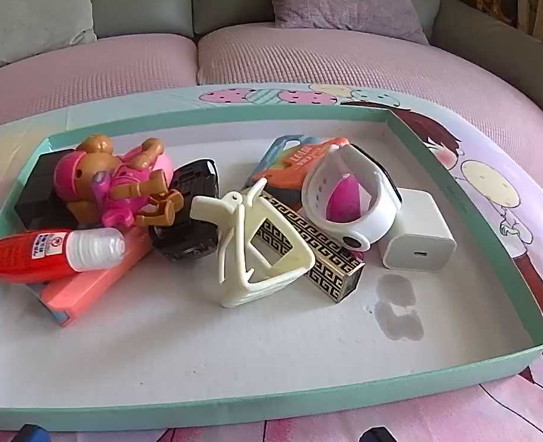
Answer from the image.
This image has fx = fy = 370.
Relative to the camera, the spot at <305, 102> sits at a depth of 0.37 meters.
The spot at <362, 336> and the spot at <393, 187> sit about 0.08 meters from each other.
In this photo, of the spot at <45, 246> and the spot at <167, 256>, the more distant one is the spot at <167, 256>.
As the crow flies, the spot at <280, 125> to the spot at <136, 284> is 0.18 meters.
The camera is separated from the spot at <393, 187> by 0.18 meters.
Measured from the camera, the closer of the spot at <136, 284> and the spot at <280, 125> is the spot at <136, 284>.
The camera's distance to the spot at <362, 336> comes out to 0.17 meters.
